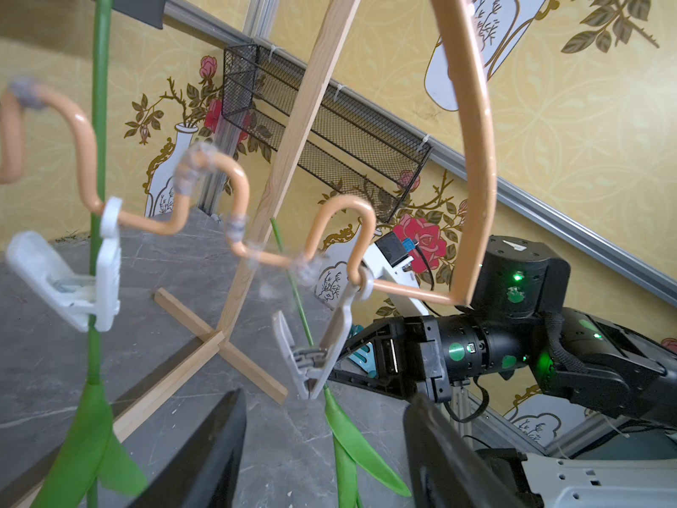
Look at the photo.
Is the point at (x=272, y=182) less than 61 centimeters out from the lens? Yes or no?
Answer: yes
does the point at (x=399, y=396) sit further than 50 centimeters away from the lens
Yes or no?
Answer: no
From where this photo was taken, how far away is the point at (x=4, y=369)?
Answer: approximately 30.7 centimeters
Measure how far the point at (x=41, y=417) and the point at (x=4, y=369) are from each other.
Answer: approximately 7.5 centimeters
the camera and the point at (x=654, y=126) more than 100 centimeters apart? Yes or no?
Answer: no
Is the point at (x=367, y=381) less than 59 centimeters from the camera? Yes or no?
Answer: yes
